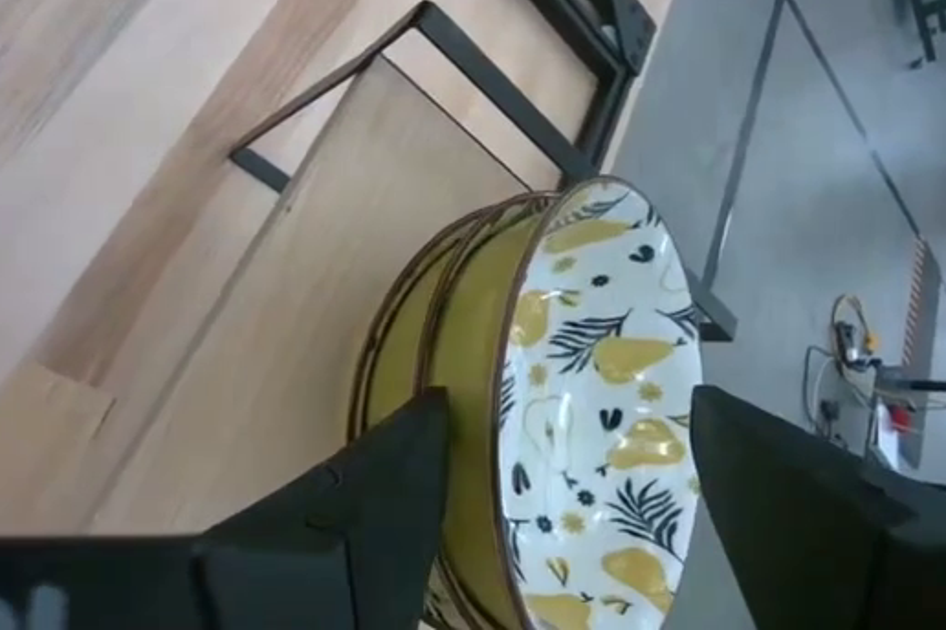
- Quick check: fingertips to the cream floral bowl near (598, 367), along the approach axis, how far, in centimeters? Just the number.
= 7.4
- Would the gripper have to move left or right to meet the cream floral bowl near (598, 367)?
= right
